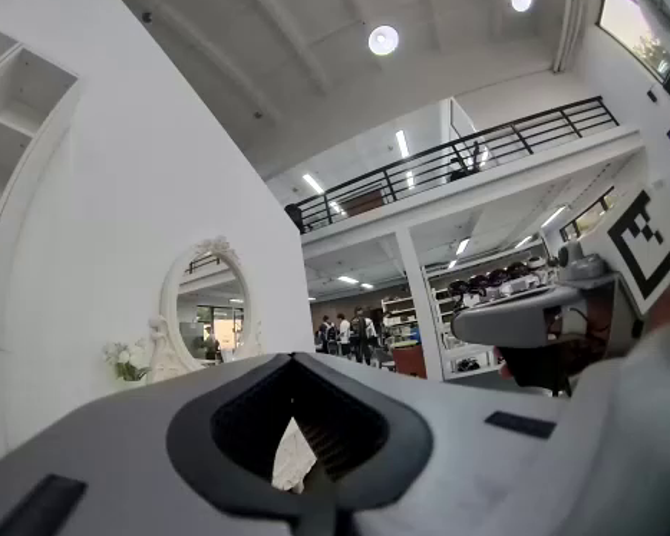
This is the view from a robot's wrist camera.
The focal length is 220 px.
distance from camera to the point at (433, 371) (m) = 3.0
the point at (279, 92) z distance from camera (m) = 3.8
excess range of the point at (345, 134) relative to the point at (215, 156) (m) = 3.6
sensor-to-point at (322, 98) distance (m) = 4.1
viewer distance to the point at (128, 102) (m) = 0.6
